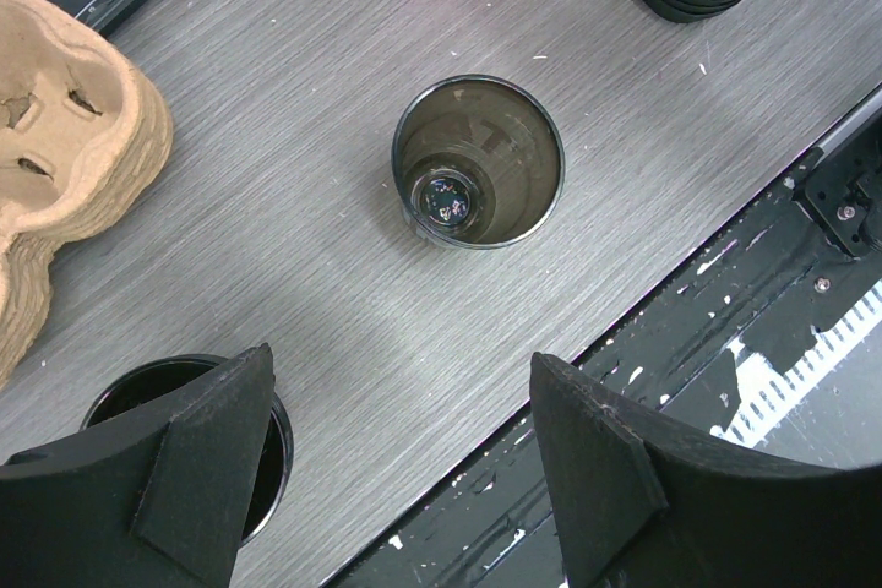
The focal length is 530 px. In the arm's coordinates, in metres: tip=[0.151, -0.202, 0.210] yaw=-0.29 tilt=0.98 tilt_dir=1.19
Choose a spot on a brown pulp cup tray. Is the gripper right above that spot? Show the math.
Brown pulp cup tray: pixel (32, 119)
Spot straight below the gripper: (364, 354)
Offset right in the image: about -0.183 m
Offset up in the image: about 0.127 m
Image right, in the arm's axes = (cos(yaw), sin(yaw)) = (cos(-0.29), sin(-0.29)) = (0.958, -0.286)
Image up, in the arm's axes = (-sin(yaw), cos(yaw)) = (0.286, 0.958)
Move = offset right * image right + offset up * image up = -0.183 * (0.958, -0.286) + 0.127 * (0.286, 0.958) = (-0.139, 0.174) m
New position = tip + move = (0.151, -0.202) + (-0.139, 0.174) = (0.012, -0.028) m
Distance to move = sqrt((-0.139)^2 + 0.174^2) = 0.223 m
Lined up (within 0.02 m)? 0.223 >= 0.02, so no
